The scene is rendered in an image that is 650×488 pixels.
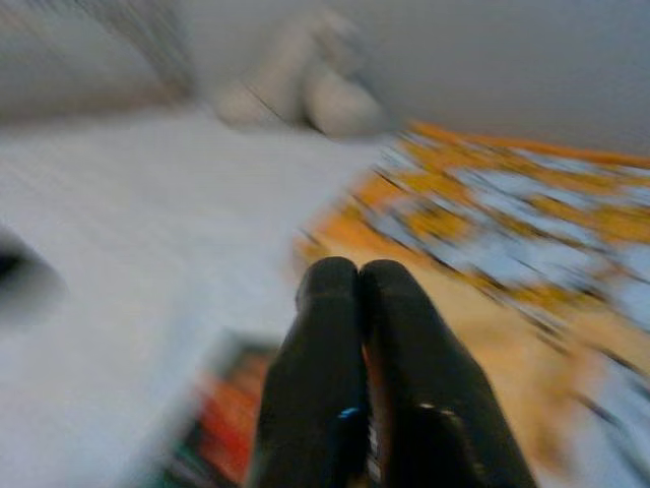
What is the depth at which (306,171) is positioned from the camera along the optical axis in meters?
0.84

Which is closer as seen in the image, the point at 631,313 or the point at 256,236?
the point at 631,313

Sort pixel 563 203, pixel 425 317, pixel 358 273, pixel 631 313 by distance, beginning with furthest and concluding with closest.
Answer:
pixel 563 203, pixel 631 313, pixel 358 273, pixel 425 317

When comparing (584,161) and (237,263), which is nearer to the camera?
(237,263)

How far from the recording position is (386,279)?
88 millimetres

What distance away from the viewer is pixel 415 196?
0.71m

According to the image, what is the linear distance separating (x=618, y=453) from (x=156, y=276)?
1.388 feet

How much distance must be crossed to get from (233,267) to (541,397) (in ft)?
1.10

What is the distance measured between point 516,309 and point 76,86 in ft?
3.69

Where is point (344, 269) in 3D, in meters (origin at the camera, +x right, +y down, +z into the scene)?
(0.004, 0.006, 0.092)

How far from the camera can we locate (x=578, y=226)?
623mm

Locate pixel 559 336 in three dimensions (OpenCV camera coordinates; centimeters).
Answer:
(17.6, 7.0, 31.0)

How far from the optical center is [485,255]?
0.51 m

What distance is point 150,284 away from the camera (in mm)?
444

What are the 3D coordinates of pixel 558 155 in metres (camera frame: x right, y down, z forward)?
(0.572, -0.215, 1.008)

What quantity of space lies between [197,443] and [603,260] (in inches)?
20.12

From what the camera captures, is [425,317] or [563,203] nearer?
[425,317]

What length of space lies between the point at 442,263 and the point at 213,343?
0.901 ft

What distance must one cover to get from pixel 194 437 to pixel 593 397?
0.796 ft

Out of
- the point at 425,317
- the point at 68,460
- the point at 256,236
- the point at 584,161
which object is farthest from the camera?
the point at 584,161

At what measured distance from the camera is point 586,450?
8.39 inches

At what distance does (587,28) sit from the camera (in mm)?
946

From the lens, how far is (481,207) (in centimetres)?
67.1
